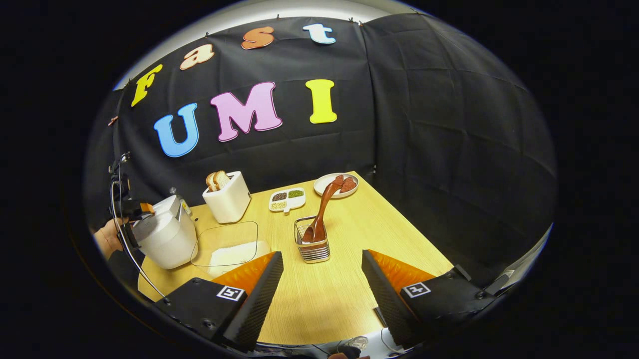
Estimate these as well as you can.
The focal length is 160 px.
How far is the brown wooden spoon at (322, 207) from where the picture was taken? I need it in centimetres. A rough figure will do.
Answer:
39
Tell me the distance between the camera and the white toaster at (227, 199). I need it in centimetres. A rough figure will do.
Answer:
53
Which is the more faraway one, the wooden table at (349, 234) or the metal chopstick holder at (312, 247)?
Answer:
wooden table
How far from the camera would you say the point at (275, 95) is? I need it in centimetres. A rough figure will do.
Answer:
70
Which is closer to the camera if you compare the point at (353, 140) and the point at (257, 220)?
Answer:
point at (257, 220)
Roughly how far is the white toaster at (227, 199) from the wooden table at (349, 234) in the actual scene? I need it in centimetres. A rough figure will do.
Answer:
45
